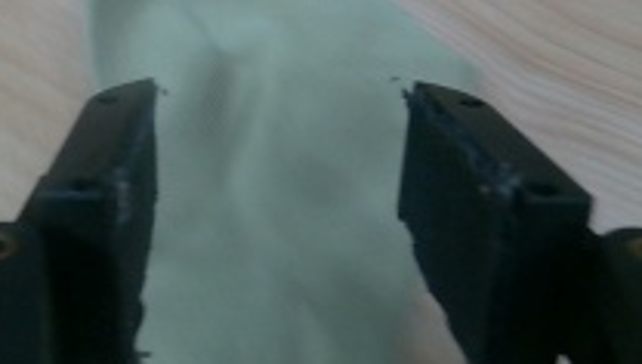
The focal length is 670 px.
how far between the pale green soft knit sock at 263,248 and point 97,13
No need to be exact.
The distance of the pale green soft knit sock at 263,248 from point 97,13 is about 8 centimeters.
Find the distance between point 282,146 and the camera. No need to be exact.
From where the picture was taken, point 282,146 is about 16 centimeters away.
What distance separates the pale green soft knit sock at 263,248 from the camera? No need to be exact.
The z-distance from the camera to the pale green soft knit sock at 263,248 is 16 centimeters.
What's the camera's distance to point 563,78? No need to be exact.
Looking through the camera, point 563,78 is about 17 centimeters away.
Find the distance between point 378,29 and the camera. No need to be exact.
Measured from the camera, point 378,29 is 17 centimeters away.
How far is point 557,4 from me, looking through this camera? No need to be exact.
The distance between the lens and point 557,4 is 18 centimeters.
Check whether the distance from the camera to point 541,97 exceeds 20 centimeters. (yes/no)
no
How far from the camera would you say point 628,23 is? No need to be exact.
Point 628,23 sits 18 centimeters from the camera.
